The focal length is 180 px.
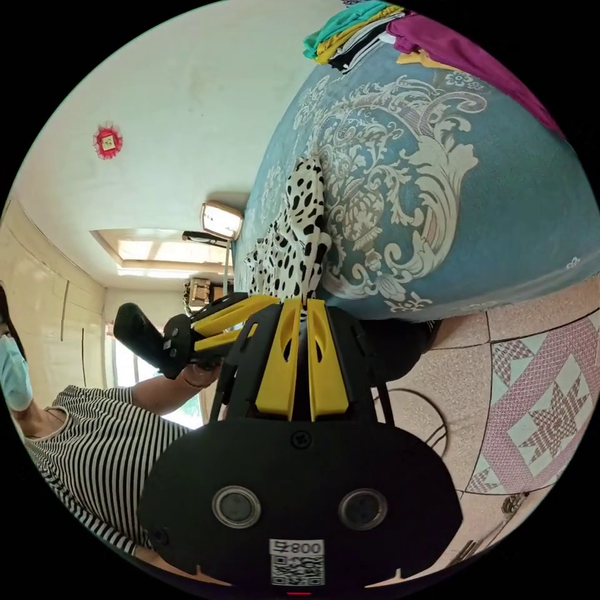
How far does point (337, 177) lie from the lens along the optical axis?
12.35 inches

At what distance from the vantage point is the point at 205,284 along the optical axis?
11.748 ft

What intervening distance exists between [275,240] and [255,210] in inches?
31.26

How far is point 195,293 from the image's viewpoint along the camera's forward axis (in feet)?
11.27

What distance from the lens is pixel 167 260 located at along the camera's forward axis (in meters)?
2.90

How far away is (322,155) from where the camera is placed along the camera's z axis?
376 mm

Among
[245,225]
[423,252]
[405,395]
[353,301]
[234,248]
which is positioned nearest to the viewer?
[423,252]

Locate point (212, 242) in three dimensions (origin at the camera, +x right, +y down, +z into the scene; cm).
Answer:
(-132.6, -94.2, 228.5)

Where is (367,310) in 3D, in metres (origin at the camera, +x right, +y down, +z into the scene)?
(0.125, 0.009, 0.319)

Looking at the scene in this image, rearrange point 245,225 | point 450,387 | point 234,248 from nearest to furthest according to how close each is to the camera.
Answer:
point 450,387 → point 245,225 → point 234,248

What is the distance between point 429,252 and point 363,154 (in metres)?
0.23

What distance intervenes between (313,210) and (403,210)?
21.3cm

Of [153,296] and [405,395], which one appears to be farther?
[153,296]

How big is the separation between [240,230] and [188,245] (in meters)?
1.35

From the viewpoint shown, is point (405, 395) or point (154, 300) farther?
point (154, 300)

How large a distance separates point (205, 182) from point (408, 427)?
2.54 metres

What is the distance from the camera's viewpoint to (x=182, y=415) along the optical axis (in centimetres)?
362.6

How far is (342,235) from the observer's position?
299 millimetres

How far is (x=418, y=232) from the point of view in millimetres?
170

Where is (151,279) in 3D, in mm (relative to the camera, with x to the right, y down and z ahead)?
(-3619, -652, 3258)

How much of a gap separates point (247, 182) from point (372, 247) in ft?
5.59

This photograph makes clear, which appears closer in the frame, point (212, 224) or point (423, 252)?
point (423, 252)

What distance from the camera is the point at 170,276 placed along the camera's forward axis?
333.0cm
